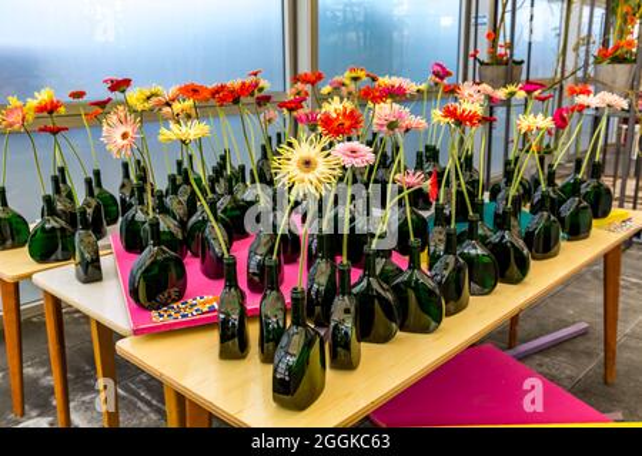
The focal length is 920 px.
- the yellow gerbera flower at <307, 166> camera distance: 1.72 m.
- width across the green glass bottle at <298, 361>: 0.09 m.
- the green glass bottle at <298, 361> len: 0.23 m.
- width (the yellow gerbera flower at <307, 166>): 0.13 m.
